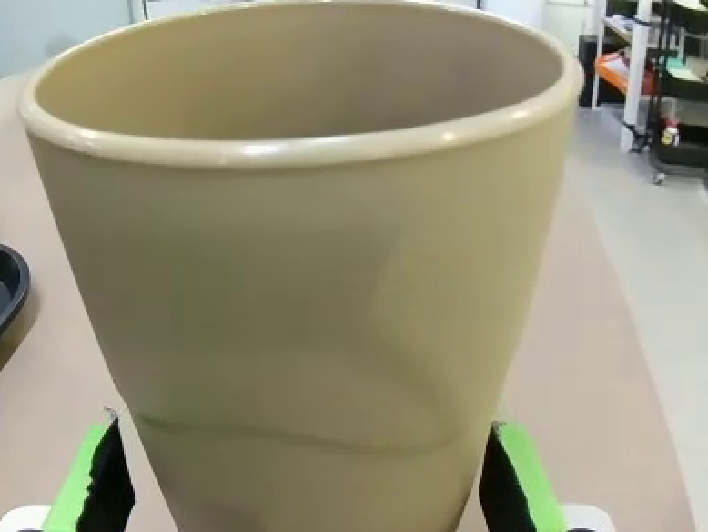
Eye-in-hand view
From the camera's point of view, how much farther is the spot at column 104, row 452 than the spot at column 204, row 161 (centimetres)? Roughly is fine. Tell me briefly.
Roughly 6 cm.
From the camera's point of view, how much farther is the spot at column 699, row 166 than the spot at column 2, row 237 (centimetres)? Roughly is fine. Tell me briefly.
Roughly 199 cm.
From the camera's point of view, how much farther is the spot at column 586, row 133 than the spot at column 508, row 73 (centimetres)? Roughly is fine. Tell me briefly.
Roughly 267 cm.
What's the straight distance from the spot at column 204, row 161 over to the spot at column 104, row 452 (centimetres)? Roughly is fine. Tell me briefly.
Approximately 8 cm.
